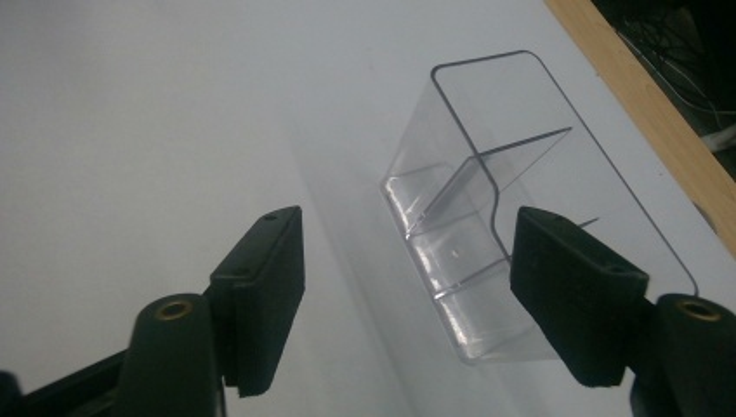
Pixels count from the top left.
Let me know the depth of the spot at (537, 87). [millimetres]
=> 190 millimetres.
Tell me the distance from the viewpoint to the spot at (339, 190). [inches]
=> 9.7 inches.
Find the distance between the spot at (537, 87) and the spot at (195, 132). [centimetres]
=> 20.2 centimetres.
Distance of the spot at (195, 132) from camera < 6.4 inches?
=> No.
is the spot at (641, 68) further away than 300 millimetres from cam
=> Yes.
